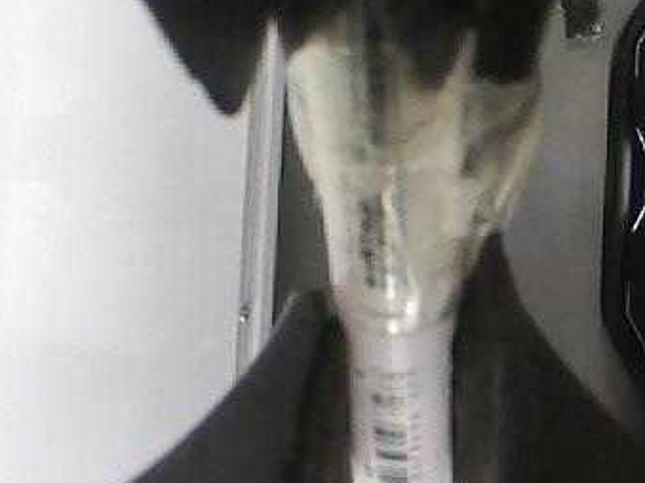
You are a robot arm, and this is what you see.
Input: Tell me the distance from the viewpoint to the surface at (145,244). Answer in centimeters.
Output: Estimated at 36.7 cm.
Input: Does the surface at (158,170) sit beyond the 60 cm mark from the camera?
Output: no
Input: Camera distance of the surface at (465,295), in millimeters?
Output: 108 mm or so.
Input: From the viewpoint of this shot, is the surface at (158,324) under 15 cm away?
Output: no
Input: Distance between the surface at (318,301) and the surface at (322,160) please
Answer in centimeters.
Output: Straight line: 2.7 cm.
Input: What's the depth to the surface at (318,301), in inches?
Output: 4.5 in.
